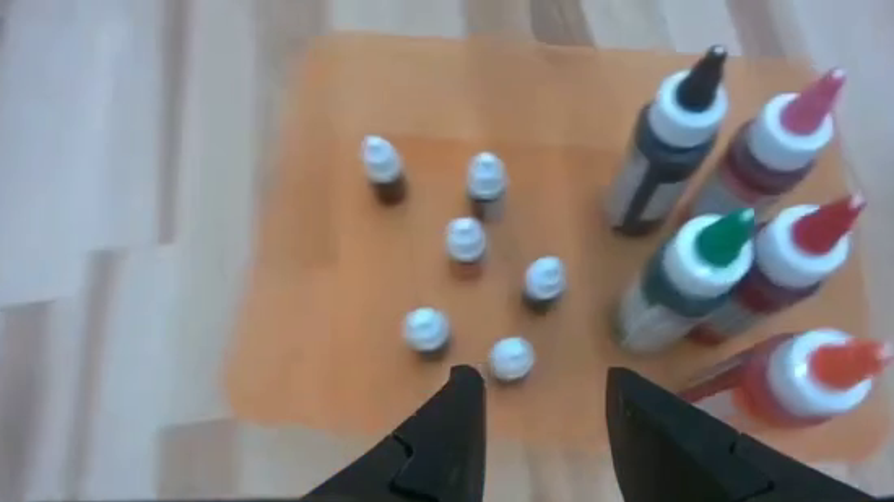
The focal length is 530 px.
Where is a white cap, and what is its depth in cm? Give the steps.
Pixel: (683, 129)
Endpoints: (656, 96), (718, 126)
Size in the image = √((718 − 656)² + (126 − 96)²) = 69 px
Actual size ≈ 2.6 cm
Distance = focal length × actual size ÷ size in the image = 530 × 2.6 ÷ 69 = 20.0 cm
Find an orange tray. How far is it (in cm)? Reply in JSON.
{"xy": [535, 103], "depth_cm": 31.2}
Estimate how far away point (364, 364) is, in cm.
26.5
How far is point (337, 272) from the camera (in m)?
0.280
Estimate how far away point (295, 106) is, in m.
0.311
